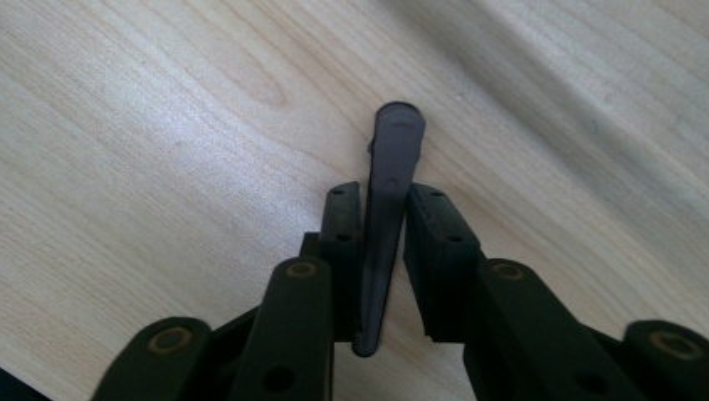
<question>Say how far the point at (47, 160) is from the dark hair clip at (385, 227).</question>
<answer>~0.105 m.</answer>
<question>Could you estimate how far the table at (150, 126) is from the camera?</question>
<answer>~0.107 m.</answer>
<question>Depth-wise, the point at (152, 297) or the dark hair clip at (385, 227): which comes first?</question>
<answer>The dark hair clip at (385, 227).</answer>
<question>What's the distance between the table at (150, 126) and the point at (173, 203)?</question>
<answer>~0.024 m.</answer>
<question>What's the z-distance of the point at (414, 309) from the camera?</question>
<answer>~0.111 m.</answer>
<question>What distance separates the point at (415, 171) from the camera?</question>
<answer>~0.096 m.</answer>
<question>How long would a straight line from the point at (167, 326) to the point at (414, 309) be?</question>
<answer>~0.072 m.</answer>
